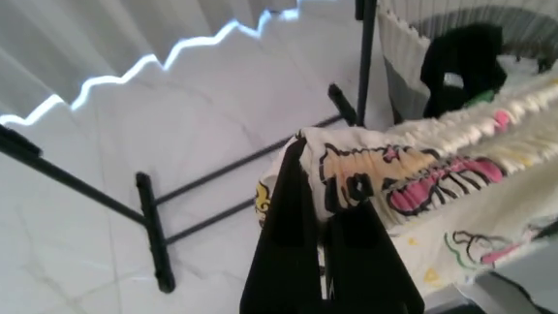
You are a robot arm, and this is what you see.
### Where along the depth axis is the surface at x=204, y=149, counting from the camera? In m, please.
Approximately 1.112 m

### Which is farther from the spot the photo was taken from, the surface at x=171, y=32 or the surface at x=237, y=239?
The surface at x=171, y=32

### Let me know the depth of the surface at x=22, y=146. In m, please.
Approximately 0.578 m

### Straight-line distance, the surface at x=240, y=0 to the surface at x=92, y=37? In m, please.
Approximately 0.623 m

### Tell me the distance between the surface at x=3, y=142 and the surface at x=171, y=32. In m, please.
Approximately 0.989 m

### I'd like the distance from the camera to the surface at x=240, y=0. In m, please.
Approximately 1.332 m

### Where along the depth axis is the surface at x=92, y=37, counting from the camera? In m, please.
Approximately 1.278 m

